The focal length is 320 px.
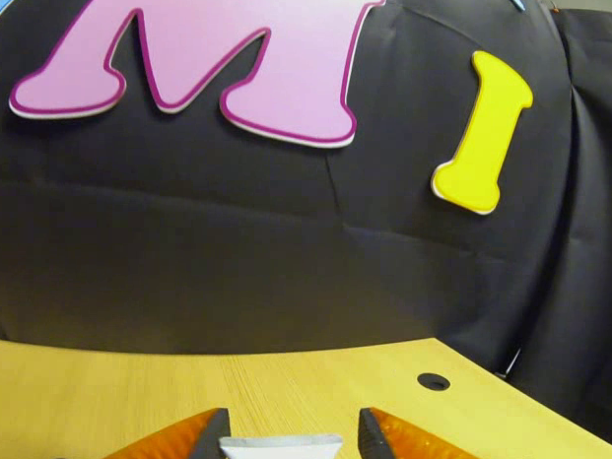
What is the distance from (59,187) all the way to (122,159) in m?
0.074

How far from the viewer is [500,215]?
48.1 centimetres

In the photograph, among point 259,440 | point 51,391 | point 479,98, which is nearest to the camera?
point 259,440

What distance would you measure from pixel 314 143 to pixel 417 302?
32.0 centimetres

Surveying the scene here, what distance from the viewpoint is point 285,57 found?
0.283 meters

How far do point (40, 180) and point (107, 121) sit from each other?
9.5cm

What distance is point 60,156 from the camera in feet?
0.755

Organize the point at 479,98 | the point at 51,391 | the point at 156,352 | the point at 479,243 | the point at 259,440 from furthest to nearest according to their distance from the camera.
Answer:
1. the point at 479,243
2. the point at 479,98
3. the point at 156,352
4. the point at 51,391
5. the point at 259,440

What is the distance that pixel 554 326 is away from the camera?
0.533 m

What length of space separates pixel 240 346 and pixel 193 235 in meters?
0.181

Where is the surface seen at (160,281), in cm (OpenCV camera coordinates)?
(-16.2, 6.1, 31.9)

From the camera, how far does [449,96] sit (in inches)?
14.67

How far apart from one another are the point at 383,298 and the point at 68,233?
1.364ft

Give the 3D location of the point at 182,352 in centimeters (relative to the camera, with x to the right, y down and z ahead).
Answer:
(-16.1, 17.6, 35.6)

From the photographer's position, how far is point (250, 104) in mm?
288

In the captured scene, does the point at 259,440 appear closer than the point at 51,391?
Yes

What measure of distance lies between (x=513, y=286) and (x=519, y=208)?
197 mm

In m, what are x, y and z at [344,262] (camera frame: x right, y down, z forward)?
(0.048, 0.046, 0.390)

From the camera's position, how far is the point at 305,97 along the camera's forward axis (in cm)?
30.5

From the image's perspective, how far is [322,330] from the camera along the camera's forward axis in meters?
0.410

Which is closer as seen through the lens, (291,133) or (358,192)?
(291,133)

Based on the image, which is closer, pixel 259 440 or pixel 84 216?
pixel 259 440

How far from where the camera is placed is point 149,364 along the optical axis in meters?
0.320
